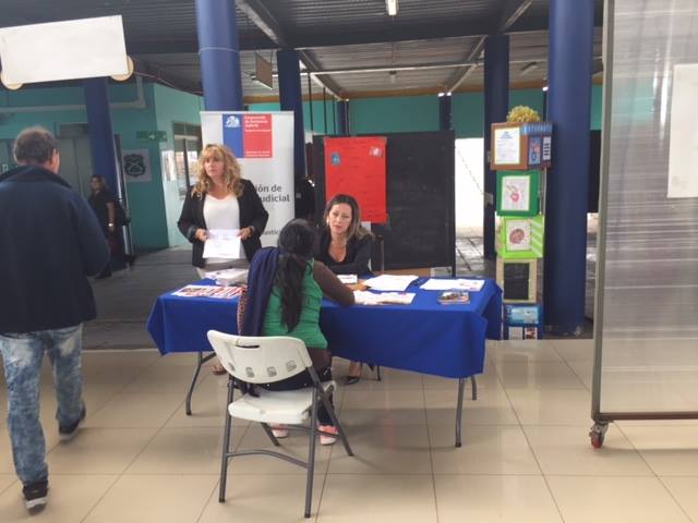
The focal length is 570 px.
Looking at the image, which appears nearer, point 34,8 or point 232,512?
point 232,512

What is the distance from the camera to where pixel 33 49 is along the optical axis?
3516mm

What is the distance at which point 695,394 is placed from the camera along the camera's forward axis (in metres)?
2.61

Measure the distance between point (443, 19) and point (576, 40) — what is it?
3.54 metres

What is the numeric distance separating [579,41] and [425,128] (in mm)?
11203

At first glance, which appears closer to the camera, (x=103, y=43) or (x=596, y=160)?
(x=103, y=43)

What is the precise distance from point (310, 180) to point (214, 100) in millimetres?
3673

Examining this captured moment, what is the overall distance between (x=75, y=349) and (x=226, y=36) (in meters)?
2.50

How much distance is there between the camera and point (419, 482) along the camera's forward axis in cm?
250

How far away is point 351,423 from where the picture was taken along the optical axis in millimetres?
3068

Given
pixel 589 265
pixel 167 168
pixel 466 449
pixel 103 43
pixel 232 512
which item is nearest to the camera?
pixel 232 512

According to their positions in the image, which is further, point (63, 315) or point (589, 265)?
point (589, 265)

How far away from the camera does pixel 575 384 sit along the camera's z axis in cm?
346

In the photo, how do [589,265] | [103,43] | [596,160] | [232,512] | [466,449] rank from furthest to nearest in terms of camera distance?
[589,265] > [596,160] > [103,43] > [466,449] > [232,512]

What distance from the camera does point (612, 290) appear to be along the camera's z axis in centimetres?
254

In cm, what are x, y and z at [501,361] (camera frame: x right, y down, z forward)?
(103, 68, 389)

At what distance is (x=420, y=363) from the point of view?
2.63 metres

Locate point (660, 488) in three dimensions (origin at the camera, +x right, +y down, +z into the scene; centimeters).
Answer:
(129, 94, 238)

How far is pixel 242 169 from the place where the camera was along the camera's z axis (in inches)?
163

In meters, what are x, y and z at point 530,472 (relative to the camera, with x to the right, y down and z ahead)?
(0.80, 0.93, 2.53)

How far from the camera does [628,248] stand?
8.24ft

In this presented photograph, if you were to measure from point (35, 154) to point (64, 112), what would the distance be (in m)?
7.69

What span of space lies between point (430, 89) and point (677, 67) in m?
12.9
